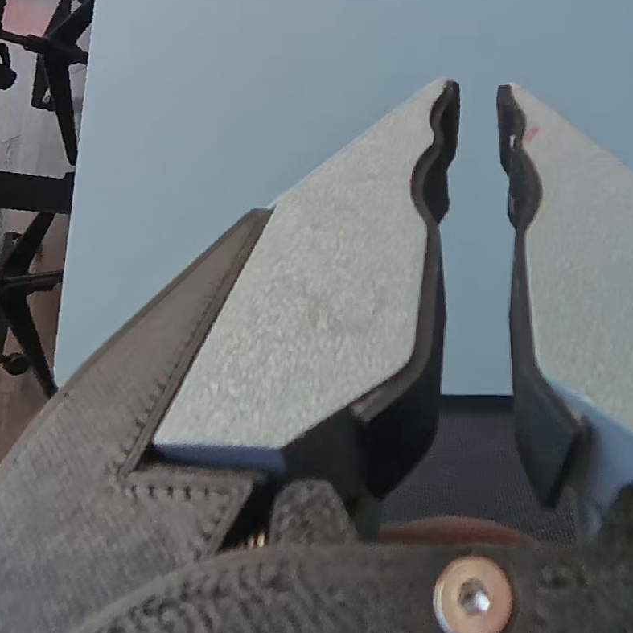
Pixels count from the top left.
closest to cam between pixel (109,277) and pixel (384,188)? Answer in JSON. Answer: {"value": "pixel (384,188)"}
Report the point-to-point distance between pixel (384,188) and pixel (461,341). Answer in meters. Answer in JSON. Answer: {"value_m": 0.24}
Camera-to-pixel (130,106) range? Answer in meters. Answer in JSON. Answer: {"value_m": 0.58}
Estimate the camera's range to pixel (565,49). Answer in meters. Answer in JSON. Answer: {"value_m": 0.28}
